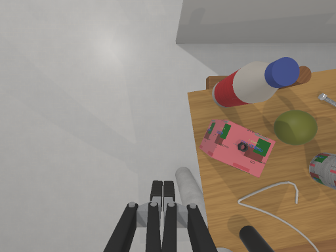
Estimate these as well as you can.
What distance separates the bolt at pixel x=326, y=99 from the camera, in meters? 0.353 m
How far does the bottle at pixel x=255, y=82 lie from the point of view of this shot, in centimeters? 21.1 cm
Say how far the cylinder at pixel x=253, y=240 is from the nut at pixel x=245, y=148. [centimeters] 19.5 cm
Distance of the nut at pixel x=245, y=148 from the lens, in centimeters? 26.7 cm
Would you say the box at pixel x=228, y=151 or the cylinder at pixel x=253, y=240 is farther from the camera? the cylinder
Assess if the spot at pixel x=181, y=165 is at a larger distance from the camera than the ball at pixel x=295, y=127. yes
